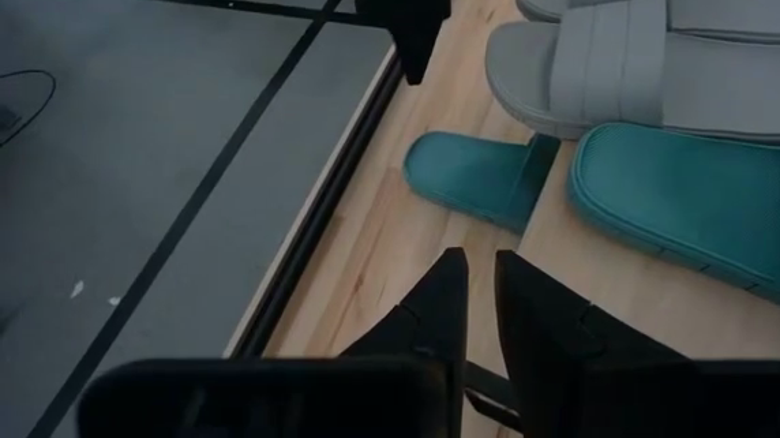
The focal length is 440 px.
Does forward motion of 35 cm put the gripper's fingertips on the far side of the point level with the teal slide at 753,212?
yes
Imagine sliding the grey slide at 595,70 to where the teal slide at 753,212 is: how far left/right, up/down and forward/back does it go, by the camera's axes? I need it in cm.
right 8.1 cm, then down 9.5 cm, then back 3.9 cm
